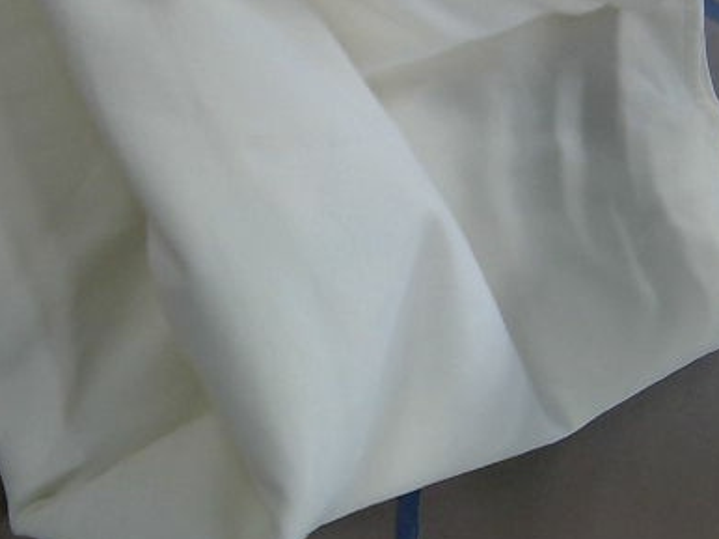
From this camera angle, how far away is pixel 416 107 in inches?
11.53

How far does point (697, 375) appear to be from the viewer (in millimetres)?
390

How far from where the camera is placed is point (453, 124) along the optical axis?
0.303 metres

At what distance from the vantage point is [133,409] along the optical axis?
22.0cm

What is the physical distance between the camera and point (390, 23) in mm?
288

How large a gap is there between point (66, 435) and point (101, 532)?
0.025 m

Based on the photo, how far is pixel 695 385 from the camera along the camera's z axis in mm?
388

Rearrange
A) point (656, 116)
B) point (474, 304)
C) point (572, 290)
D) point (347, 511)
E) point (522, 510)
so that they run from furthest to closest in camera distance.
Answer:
point (656, 116)
point (572, 290)
point (522, 510)
point (474, 304)
point (347, 511)

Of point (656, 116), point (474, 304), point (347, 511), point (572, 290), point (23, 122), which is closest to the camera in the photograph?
point (23, 122)

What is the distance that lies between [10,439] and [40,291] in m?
0.036

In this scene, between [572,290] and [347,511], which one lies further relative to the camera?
[572,290]

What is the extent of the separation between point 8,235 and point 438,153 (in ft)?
0.473

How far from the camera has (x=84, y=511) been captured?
0.207 metres

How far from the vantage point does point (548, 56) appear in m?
0.335

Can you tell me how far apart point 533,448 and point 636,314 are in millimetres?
77

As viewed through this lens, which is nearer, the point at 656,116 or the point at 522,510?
the point at 522,510

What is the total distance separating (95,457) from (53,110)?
86 millimetres

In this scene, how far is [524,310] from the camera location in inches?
12.43

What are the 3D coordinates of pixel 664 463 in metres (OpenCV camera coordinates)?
(0.132, 0.084, 0.369)

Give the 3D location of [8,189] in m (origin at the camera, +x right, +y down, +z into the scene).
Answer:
(-0.083, -0.019, 0.209)

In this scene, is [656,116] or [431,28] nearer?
[431,28]

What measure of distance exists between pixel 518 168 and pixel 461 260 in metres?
0.058

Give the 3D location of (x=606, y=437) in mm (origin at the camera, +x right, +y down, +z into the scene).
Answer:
(100, 68, 345)
